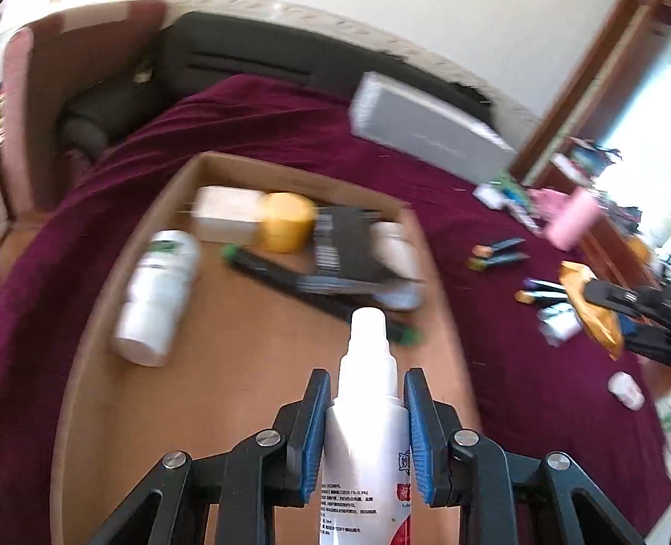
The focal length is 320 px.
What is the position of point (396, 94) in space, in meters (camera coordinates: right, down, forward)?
(0.089, -0.283, 0.433)

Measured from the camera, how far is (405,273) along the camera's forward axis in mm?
226

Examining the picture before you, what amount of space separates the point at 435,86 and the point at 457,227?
134.4 centimetres

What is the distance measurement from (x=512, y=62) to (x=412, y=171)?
63.83 inches

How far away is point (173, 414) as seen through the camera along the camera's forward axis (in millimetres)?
134

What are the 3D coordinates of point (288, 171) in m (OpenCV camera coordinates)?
(-0.041, -0.088, 0.261)

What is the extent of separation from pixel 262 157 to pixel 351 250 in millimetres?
203

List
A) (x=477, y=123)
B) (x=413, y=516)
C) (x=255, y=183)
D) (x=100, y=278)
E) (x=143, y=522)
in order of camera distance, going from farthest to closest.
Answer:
1. (x=477, y=123)
2. (x=255, y=183)
3. (x=100, y=278)
4. (x=413, y=516)
5. (x=143, y=522)

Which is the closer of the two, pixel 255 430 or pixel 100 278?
pixel 255 430

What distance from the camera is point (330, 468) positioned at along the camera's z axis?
3.25 inches

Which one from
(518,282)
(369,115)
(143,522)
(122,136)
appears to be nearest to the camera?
(143,522)

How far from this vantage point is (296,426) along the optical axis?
0.079m

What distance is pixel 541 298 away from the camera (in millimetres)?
338

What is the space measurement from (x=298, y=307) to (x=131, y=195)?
175 mm

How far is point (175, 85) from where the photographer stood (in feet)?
3.613

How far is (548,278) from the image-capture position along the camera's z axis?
413mm

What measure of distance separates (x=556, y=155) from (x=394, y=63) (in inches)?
36.90

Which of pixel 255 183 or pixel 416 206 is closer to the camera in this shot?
pixel 255 183

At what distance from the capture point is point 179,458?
0.207 feet

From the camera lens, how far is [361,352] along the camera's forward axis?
109 mm

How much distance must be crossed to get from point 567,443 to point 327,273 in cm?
27.2

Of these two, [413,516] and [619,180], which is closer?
[413,516]

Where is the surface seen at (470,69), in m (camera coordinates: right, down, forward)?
(0.721, -1.171, 1.385)
